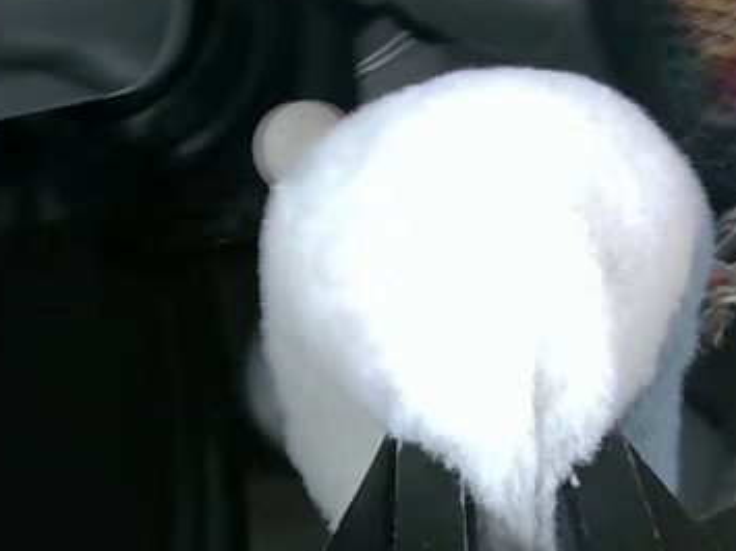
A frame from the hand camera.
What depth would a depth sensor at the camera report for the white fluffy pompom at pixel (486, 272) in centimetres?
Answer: 8.0
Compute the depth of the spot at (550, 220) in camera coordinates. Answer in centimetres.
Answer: 8.1
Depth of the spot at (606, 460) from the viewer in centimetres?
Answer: 7.5
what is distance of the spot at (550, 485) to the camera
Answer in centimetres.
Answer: 7.3
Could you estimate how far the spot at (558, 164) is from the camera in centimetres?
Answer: 8.5
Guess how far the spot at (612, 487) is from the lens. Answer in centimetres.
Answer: 7.2
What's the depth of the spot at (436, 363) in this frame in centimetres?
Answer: 7.7
